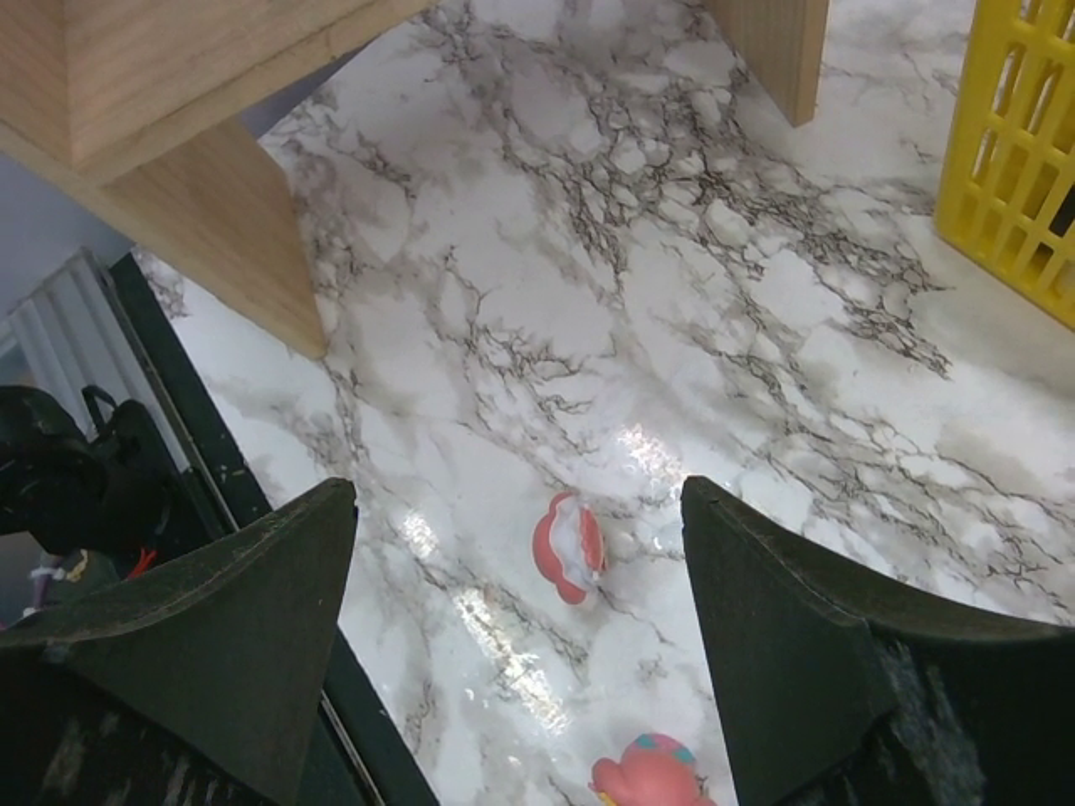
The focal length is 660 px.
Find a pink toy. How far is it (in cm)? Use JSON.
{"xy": [655, 771], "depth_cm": 30.4}
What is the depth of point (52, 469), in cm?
38.3
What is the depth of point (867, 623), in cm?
6.8
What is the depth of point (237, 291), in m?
0.411
